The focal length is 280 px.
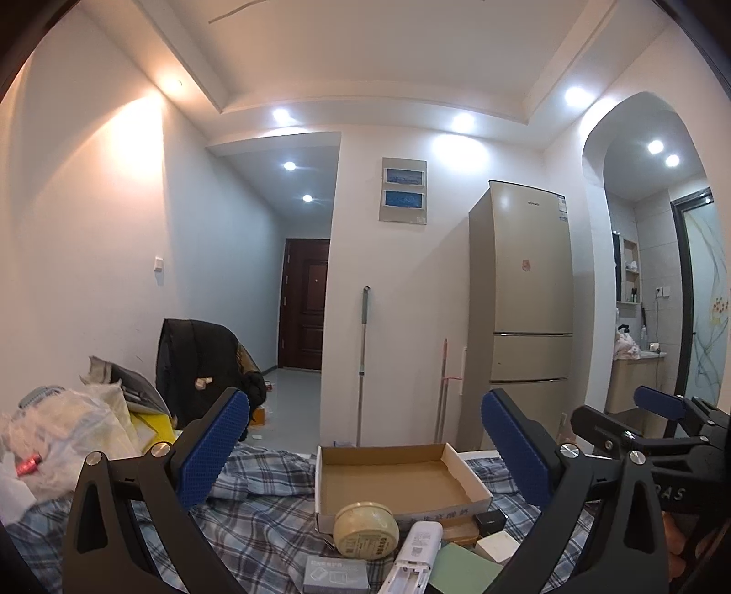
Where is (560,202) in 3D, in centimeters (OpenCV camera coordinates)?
(114.9, -62.4, 126.8)

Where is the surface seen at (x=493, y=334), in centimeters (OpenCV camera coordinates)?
(64.5, 12.9, 130.4)

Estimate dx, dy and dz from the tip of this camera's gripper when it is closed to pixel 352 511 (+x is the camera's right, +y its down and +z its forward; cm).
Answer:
(-1.4, 18.8, 11.9)

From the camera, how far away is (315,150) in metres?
2.268

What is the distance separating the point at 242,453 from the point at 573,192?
2285 mm

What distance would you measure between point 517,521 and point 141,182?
7.450 ft

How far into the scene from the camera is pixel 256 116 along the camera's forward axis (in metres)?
1.706

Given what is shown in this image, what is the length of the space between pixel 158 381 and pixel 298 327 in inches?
128.42

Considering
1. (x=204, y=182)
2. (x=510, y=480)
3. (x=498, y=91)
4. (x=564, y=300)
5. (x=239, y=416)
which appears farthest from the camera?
(x=204, y=182)

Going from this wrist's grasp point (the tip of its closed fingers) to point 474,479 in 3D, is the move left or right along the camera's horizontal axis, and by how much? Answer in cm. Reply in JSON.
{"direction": "right", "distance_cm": 16.8}

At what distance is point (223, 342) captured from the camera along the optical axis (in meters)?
1.390

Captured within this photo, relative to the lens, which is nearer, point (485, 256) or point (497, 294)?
point (497, 294)

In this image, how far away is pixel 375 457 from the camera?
1.512ft

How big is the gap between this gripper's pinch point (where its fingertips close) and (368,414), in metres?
1.762

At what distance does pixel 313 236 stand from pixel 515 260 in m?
3.735

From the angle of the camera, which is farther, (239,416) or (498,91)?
(498,91)

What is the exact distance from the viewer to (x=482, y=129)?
172.3 centimetres

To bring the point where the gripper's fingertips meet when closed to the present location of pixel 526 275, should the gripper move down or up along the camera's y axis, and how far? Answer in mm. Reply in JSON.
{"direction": "up", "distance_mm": 207}

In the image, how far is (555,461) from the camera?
6.1 cm

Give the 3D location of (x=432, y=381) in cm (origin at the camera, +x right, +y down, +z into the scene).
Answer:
(44.0, 47.5, 175.8)

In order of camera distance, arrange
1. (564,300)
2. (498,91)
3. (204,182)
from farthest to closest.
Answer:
(204,182) > (498,91) > (564,300)

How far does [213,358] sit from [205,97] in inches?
71.90

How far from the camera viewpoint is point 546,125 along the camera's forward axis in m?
1.440

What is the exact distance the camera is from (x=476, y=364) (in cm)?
154.0

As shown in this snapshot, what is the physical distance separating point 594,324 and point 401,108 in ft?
6.401

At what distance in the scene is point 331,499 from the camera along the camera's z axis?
347 mm

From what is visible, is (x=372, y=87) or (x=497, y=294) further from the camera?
(x=372, y=87)
